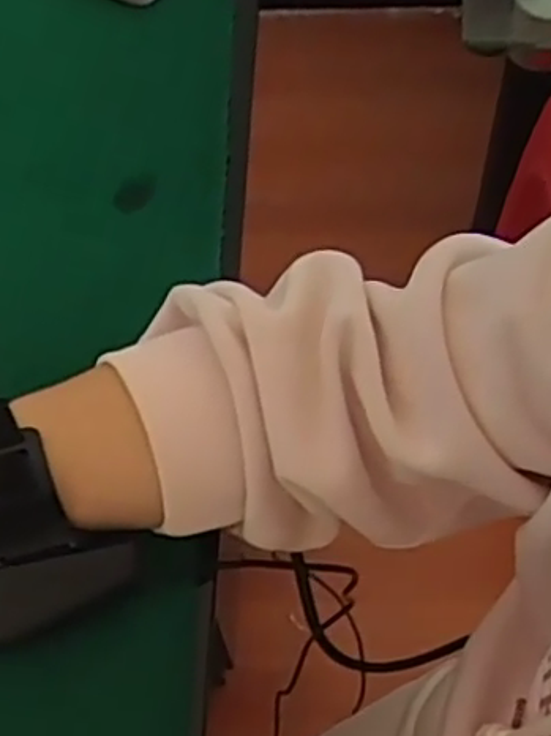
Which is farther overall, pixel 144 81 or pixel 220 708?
pixel 220 708

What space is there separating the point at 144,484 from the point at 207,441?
0.032m

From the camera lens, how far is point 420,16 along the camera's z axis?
66.21 inches

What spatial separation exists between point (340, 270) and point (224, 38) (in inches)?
10.83

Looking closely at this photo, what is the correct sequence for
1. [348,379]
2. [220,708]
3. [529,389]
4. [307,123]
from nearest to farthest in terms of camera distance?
[529,389]
[348,379]
[220,708]
[307,123]

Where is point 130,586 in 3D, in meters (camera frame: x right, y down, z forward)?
(-0.061, 0.092, 0.402)

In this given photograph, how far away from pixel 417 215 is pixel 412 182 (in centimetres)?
5.8

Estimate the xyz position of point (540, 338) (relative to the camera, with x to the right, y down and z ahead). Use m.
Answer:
(0.094, -0.010, 0.342)

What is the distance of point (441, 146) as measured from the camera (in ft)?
5.346

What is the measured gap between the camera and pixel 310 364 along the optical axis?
0.390 metres

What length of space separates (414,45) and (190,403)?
1.374 metres

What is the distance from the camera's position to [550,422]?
34.9cm

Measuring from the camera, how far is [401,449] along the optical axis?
0.379 m

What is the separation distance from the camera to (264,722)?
3.468 feet

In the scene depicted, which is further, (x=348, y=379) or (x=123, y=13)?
(x=123, y=13)

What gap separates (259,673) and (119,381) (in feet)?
2.428

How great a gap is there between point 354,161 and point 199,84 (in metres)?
1.028

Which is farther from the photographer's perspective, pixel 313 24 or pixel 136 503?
pixel 313 24

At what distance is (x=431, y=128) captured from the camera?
163.1 centimetres

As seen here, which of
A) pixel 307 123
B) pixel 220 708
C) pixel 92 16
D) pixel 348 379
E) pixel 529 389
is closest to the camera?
pixel 529 389

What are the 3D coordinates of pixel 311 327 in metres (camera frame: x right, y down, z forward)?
(0.015, -0.016, 0.397)

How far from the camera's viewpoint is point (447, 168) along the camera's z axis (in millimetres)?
1626

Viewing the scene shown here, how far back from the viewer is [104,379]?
419 mm
